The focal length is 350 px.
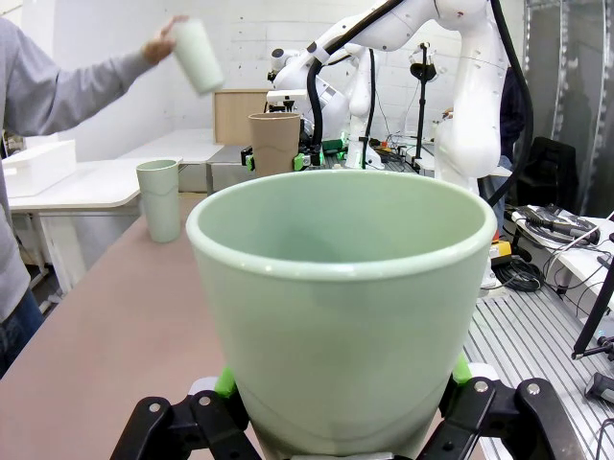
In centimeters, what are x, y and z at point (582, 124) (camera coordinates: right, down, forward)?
(233.4, -107.9, 225.0)

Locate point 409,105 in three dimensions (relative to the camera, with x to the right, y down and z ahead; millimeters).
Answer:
(927, -1398, 3142)

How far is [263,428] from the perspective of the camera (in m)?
0.098

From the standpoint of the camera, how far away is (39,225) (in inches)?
78.28

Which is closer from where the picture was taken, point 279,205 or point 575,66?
point 279,205

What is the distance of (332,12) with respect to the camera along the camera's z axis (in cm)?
290.3

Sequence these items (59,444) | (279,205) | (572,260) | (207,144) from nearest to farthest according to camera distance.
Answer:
(279,205)
(59,444)
(572,260)
(207,144)

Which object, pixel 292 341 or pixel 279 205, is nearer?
pixel 292 341

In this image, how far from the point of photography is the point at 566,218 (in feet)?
3.133

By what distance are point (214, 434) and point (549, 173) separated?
9.454ft

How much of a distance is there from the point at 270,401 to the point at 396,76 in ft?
11.439

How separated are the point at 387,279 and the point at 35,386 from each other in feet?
1.581

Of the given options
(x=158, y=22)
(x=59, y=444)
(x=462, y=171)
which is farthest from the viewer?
(x=158, y=22)

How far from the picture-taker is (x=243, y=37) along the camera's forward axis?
2963mm

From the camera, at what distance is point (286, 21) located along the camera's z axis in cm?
293.1

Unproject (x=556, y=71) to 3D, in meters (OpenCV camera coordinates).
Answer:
(2.313, -1.688, 2.439)

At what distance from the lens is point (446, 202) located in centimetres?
10.7

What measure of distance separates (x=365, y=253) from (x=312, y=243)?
21mm

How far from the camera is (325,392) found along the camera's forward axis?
0.255ft

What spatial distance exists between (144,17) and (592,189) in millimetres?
4003

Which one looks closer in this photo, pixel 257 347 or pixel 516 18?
pixel 257 347

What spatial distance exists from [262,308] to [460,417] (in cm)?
6.3

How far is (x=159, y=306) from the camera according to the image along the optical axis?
1.642 feet
